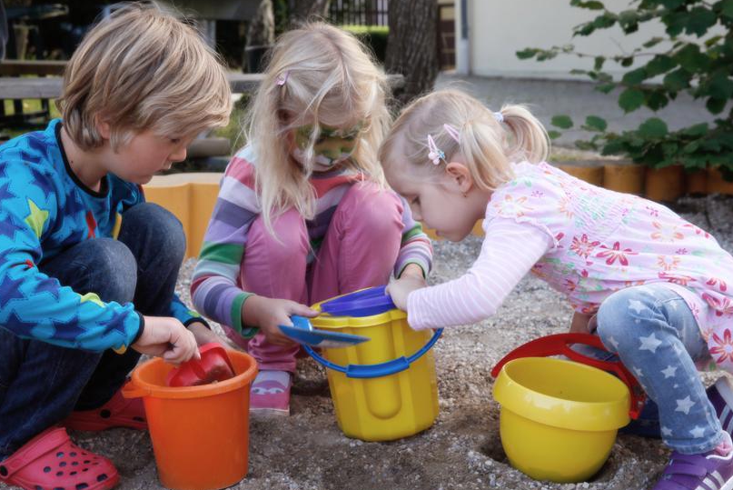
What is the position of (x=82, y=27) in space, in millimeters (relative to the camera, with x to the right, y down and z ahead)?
(-2507, -1914, 7899)

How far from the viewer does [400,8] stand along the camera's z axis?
201 inches

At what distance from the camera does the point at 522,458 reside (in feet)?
5.49

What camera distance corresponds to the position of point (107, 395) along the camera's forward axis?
189 centimetres

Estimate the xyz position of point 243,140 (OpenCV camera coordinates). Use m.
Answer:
(-0.63, -0.53, 4.60)

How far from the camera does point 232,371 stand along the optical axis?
1.72 meters

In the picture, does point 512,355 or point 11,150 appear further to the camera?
point 512,355

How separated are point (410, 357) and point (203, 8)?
10.2 feet

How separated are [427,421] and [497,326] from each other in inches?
29.0

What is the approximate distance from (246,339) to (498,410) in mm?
602

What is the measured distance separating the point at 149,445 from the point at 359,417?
0.44 metres

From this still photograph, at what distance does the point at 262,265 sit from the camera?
200 centimetres

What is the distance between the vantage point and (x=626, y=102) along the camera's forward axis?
11.0 feet

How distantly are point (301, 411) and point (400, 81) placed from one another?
7.12 ft

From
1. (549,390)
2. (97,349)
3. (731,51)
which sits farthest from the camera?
(731,51)

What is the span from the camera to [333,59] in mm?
1890

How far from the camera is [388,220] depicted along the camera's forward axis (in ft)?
6.78

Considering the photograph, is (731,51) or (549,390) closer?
(549,390)

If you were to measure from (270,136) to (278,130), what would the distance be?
0.07ft

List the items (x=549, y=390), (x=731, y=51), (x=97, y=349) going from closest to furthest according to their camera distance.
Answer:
(x=97, y=349) → (x=549, y=390) → (x=731, y=51)

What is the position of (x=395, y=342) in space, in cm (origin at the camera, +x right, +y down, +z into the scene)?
(6, 19, 179)

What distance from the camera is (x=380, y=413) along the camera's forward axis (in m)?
1.81
